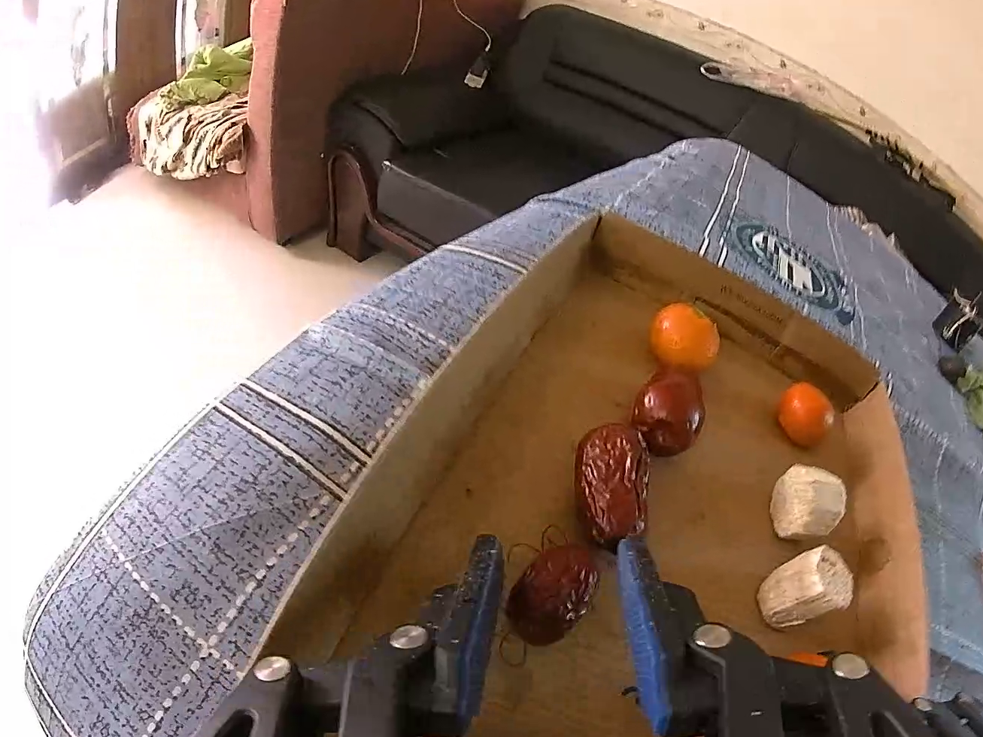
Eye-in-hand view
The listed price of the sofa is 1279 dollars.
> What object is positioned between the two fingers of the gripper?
A dark red, wrinkled dried fruit resembling a date is positioned between the gripper fingers.
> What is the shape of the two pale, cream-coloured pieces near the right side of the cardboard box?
The two pale pieces are short and roughly cylindrical.
> In this picture, how far from the camera is the wrinkled red date @ (553, 592)?
12.5 centimeters
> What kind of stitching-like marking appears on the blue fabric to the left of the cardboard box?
The blue fabric bears white dashed lines that resemble stitching.
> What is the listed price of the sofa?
1279 dollars
> In this image, is the wrinkled red date @ (553, 592) narrower than 1 centimeter? Return a boolean.
false
